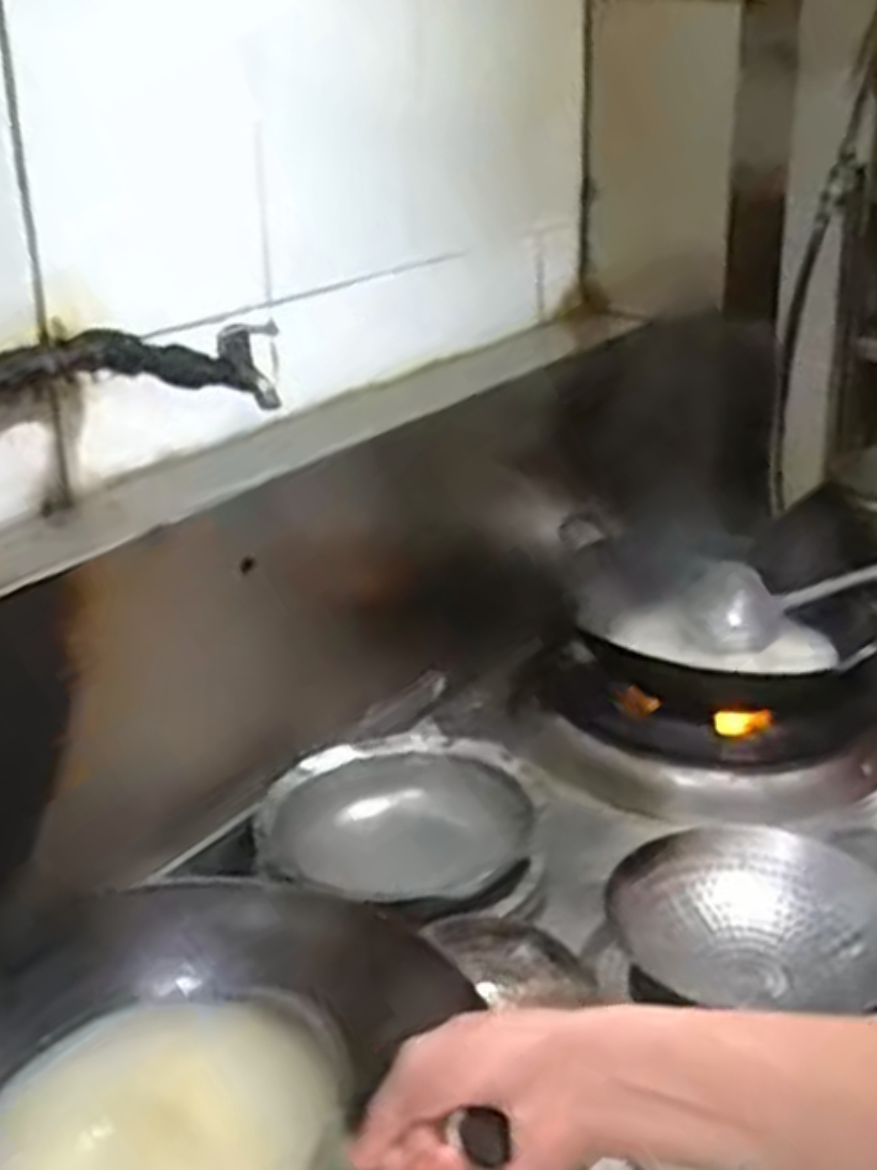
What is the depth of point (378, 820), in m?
1.447
